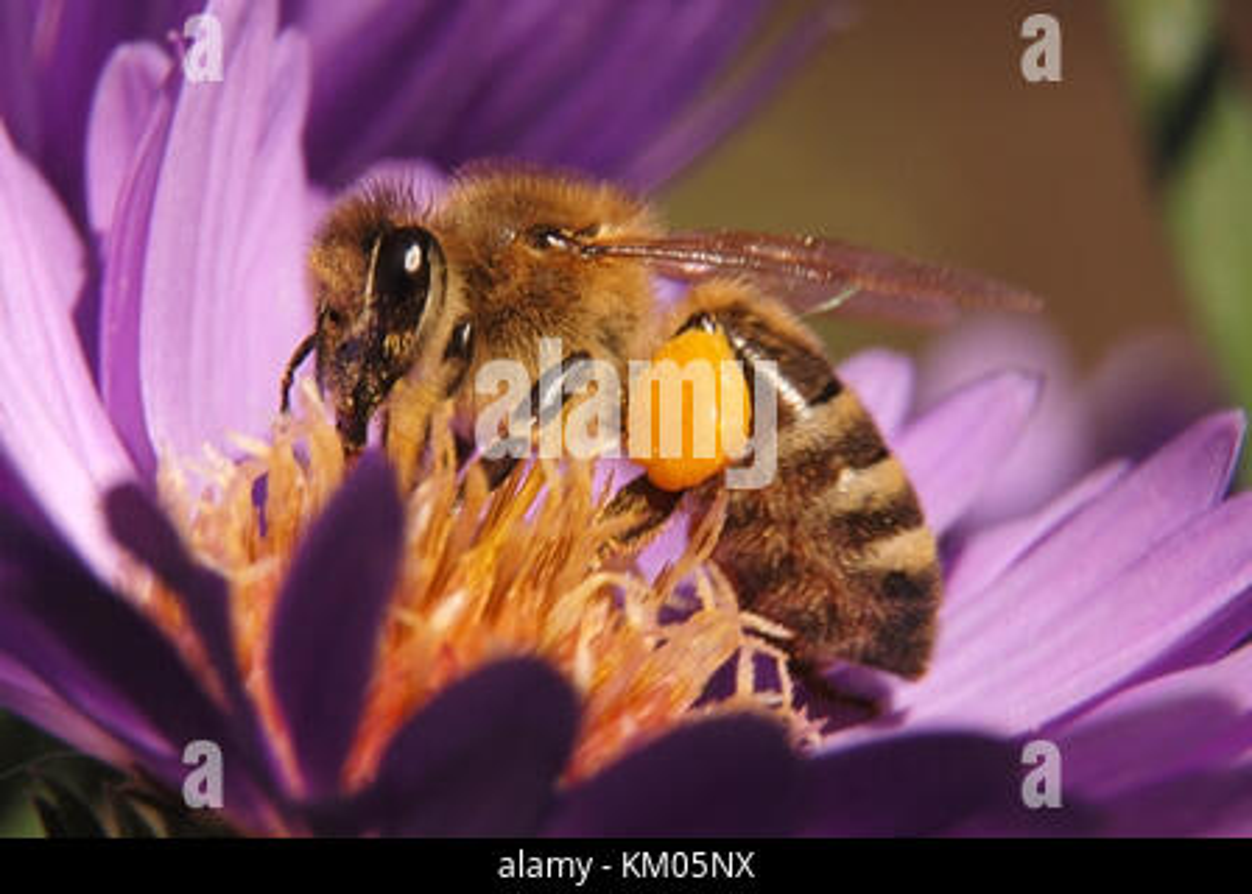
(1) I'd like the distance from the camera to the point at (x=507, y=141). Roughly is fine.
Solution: 7 cm
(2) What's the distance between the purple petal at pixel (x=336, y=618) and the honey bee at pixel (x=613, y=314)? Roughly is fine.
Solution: 1 cm
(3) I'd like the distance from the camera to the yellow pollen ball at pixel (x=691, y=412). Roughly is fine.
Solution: 6 cm
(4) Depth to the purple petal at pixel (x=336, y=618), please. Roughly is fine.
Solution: 5 cm
